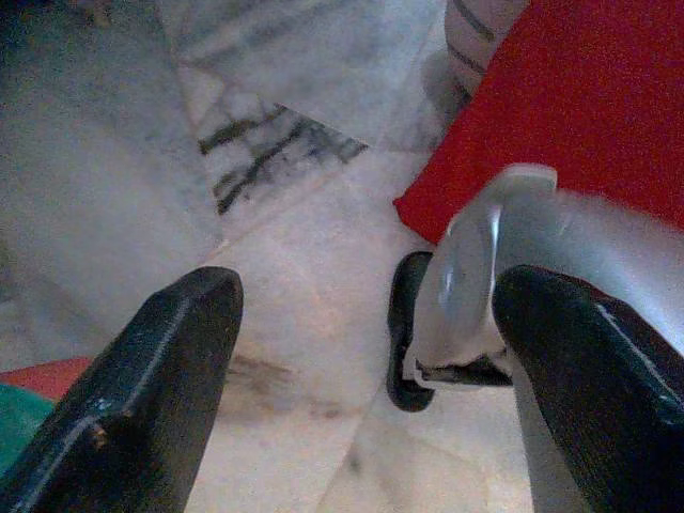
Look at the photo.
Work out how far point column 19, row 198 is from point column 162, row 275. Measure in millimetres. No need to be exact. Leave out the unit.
225
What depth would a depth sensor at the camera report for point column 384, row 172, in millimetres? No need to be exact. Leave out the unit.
551
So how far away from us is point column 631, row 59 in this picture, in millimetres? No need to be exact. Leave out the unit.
254
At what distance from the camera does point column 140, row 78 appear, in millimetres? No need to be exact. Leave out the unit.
566
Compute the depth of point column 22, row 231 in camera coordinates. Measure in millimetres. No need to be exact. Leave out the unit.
576
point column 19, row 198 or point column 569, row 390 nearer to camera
point column 569, row 390
